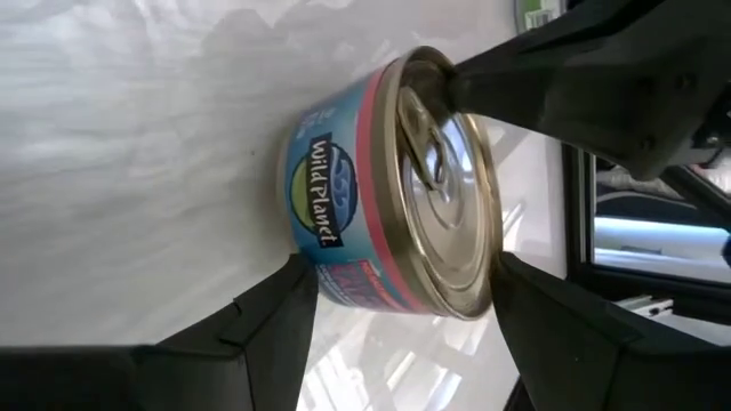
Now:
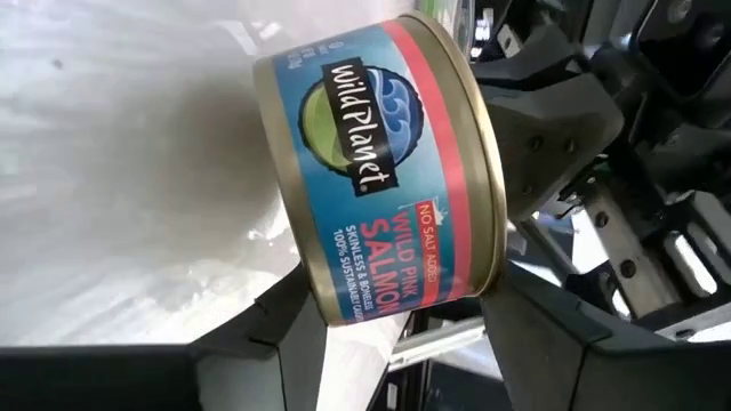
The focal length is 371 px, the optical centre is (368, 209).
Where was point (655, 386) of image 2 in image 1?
on the gripper
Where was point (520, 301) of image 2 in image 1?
on the gripper
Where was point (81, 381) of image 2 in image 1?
on the gripper
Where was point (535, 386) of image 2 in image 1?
on the gripper
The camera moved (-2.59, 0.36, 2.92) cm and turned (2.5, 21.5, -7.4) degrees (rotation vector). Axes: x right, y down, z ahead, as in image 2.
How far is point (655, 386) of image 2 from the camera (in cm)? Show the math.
Match in image 1: it moves with the camera, so can't triangulate
Depth by eye: about 4.5 cm
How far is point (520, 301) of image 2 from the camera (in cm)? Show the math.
Match in image 1: it moves with the camera, so can't triangulate
Depth by eye: about 7.7 cm
